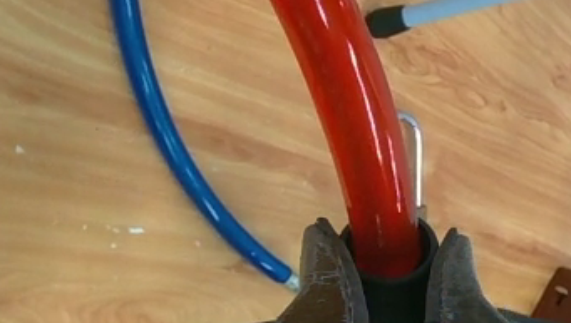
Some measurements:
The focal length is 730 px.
Q1. Point (129, 178) or point (265, 295): which one is farther away from the camera?
A1. point (265, 295)

Q2. Please determine how far apart point (325, 54) and point (265, 295) are. (Unit: inches)
A2. approx. 13.3 inches

Q3. How far does point (285, 287) lie from the point of view of this shot (inches)?
A3. approx. 17.2 inches

Q4. What's the depth to point (325, 54) (inches)?
A4. approx. 4.4 inches

Q5. When you look at this photo, can you tell me which of the two, point (116, 143) or point (509, 194), is positioned farther away from the camera that took it?
A5. point (509, 194)

Q6. Point (215, 258) closer than 30 inches to the lens? Write 1 for yes and 0 for no.
A6. 1

Q7. how far between point (129, 178) and point (285, 287)
(Unit: inches)
A7. approx. 4.8 inches

Q8. Now find how far point (116, 143) is from point (215, 258). (Unit: inches)
A8. approx. 3.5 inches

